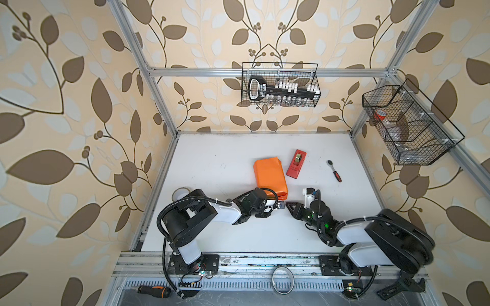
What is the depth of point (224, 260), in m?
0.769
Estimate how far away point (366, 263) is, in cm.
58.6
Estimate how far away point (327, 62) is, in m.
0.905
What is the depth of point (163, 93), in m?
1.051
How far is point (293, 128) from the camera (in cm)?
123.4
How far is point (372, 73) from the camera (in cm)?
92.4
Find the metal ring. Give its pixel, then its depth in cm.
(282, 278), 72.9 cm
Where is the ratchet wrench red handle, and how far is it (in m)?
(329, 162), 1.061 m
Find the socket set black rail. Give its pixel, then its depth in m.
(283, 93), 0.860 m
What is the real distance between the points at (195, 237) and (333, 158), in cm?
89.2
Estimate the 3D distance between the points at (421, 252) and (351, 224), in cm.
17.9
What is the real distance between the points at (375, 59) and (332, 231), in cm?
81.2
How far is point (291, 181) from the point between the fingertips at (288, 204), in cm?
15.9
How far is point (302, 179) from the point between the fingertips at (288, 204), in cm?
18.4
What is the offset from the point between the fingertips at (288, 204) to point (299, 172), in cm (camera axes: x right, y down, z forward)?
9.2, -13.4, 14.9
